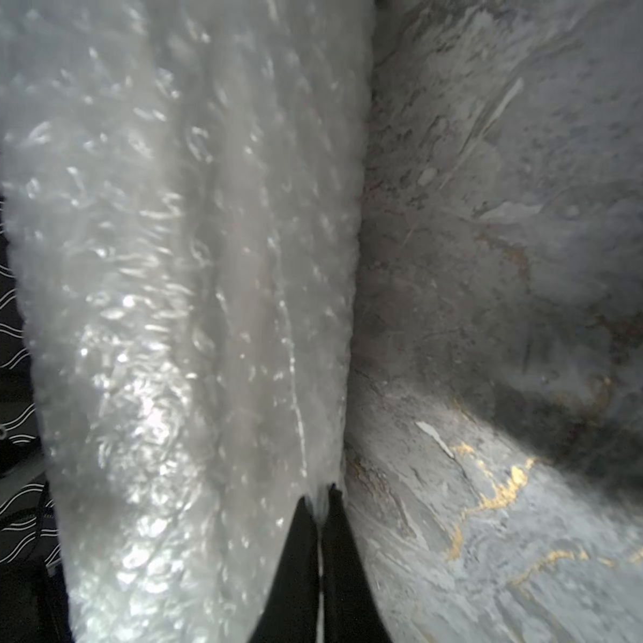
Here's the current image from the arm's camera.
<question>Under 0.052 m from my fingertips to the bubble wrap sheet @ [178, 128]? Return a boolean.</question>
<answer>False</answer>
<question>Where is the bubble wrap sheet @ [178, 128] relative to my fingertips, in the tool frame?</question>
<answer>Left: 0.030 m, up: 0.087 m and forward: 0.015 m</answer>
